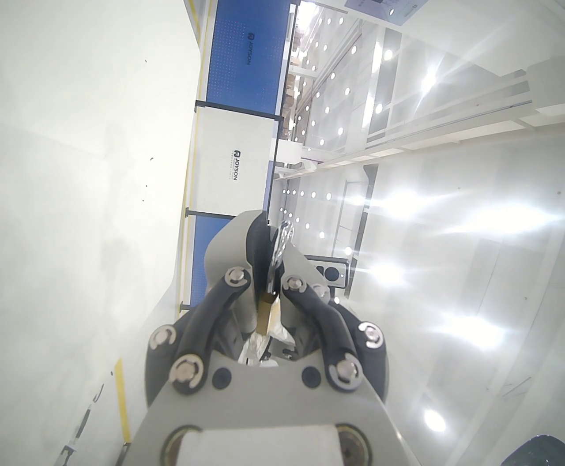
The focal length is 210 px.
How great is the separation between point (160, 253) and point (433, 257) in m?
4.512

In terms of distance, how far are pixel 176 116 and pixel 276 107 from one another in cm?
277.5

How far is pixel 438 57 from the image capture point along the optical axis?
3.707m

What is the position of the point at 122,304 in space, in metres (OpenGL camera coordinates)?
(-0.231, -0.110, -0.312)

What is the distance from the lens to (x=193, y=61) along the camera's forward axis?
0.441 m

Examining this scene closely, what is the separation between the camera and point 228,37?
2510mm

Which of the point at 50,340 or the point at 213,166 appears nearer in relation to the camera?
the point at 50,340

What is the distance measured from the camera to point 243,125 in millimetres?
2798

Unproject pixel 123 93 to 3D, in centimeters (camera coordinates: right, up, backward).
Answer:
(-17.3, 15.9, -22.9)

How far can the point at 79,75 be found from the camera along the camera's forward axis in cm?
16.1

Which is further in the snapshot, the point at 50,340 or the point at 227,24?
the point at 227,24

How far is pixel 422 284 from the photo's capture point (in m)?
3.792

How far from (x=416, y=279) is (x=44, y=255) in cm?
480.9

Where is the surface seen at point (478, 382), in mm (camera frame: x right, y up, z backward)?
(2947, -2168, -2738)

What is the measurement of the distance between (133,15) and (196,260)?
3.216 metres

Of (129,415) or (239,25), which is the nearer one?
(129,415)

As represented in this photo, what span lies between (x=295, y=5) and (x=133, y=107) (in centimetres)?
356.7

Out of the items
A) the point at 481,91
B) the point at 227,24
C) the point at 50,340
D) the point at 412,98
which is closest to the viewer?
the point at 50,340

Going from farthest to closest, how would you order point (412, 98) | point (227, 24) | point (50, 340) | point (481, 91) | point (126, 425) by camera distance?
point (412, 98) → point (481, 91) → point (227, 24) → point (126, 425) → point (50, 340)

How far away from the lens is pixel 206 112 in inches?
107.86

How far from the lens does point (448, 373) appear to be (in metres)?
3.126

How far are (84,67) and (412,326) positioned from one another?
16.259ft

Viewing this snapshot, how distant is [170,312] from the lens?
3.022m
